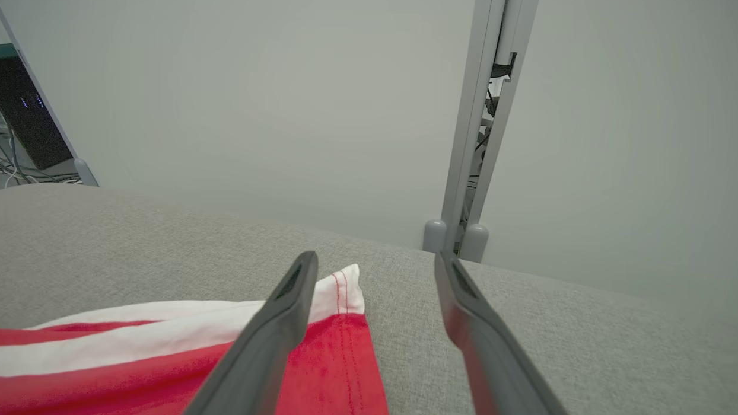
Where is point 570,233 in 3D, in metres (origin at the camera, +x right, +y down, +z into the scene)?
(0.329, 0.042, 0.469)

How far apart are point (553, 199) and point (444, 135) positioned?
0.20m

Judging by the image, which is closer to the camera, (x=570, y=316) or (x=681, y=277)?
(x=570, y=316)

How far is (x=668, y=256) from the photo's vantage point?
0.42 meters

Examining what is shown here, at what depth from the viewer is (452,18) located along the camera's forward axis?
38.9 cm

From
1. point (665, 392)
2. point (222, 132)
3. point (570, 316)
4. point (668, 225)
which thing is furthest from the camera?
point (222, 132)

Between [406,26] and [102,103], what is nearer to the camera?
[406,26]

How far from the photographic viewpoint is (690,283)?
428 mm

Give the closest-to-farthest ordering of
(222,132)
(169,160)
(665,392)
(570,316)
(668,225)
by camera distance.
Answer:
(665,392)
(570,316)
(668,225)
(222,132)
(169,160)

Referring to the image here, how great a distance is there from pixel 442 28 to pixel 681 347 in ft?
1.34

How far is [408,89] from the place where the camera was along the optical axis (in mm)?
447

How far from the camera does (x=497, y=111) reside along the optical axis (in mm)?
431

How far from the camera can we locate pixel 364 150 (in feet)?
1.70

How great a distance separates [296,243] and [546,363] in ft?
0.67

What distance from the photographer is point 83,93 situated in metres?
0.63

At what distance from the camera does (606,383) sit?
143mm

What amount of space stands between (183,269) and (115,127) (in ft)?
2.15

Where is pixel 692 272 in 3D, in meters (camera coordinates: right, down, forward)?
(0.501, 0.099, 0.420)

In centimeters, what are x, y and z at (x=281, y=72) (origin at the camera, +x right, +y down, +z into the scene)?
(-14.4, -22.3, 50.3)

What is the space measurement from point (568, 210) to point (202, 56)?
0.67 meters

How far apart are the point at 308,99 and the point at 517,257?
0.46m

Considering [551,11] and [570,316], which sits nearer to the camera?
[570,316]

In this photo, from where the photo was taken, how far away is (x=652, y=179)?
39.2 cm
